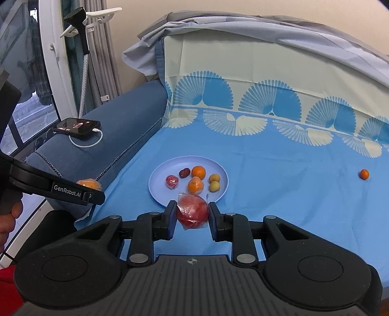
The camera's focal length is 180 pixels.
(1) Depth order question: does the wrapped red fruit at (192, 211) come after the surface at (175, 145) going away from the camera? Answer yes or no.
Solution: no
(2) Camera distance of the surface at (306, 72)?
Solution: About 57.9 centimetres.
(3) How much distance separates the camera from the surface at (294, 118)?
Solution: The depth is 68.3 centimetres.
(4) Is the distance from the camera to the surface at (256, 214) smaller than the distance from the camera to the surface at (268, 30)? Answer yes or no.
Solution: yes
(5) Give an estimate of the distance between the surface at (256, 214) and the wrapped red fruit at (192, 211).
Solution: Straight line: 29.2 centimetres.
